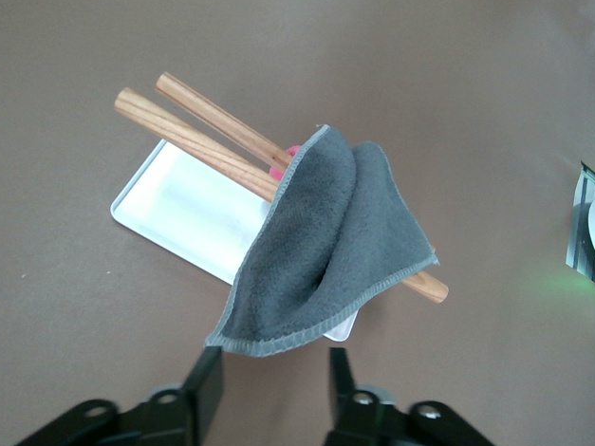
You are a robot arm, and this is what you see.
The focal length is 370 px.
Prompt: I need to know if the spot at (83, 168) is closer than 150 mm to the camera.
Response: nope

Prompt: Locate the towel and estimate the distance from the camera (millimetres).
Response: (324, 242), 194 mm

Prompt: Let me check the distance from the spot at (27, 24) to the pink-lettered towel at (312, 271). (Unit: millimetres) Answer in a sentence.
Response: I can't see the pink-lettered towel here.

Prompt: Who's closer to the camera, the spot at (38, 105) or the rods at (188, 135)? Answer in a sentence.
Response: It looks like the rods at (188, 135) is nearer.

